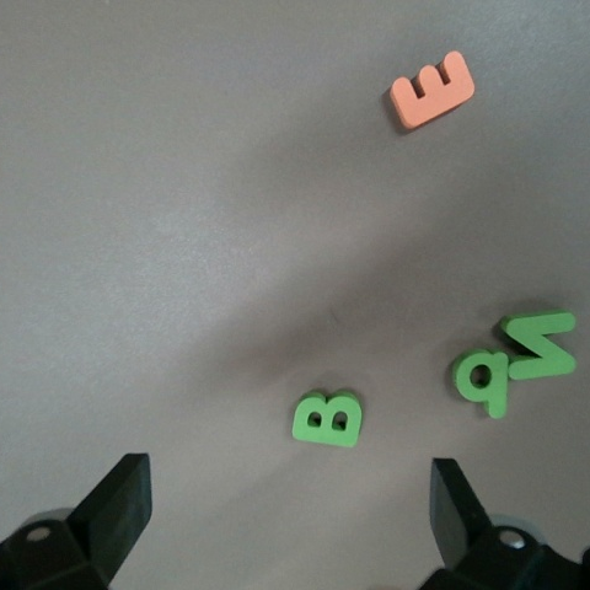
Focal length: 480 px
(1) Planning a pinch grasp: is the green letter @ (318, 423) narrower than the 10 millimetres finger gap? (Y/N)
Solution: N
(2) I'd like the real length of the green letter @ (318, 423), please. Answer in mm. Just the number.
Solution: 31
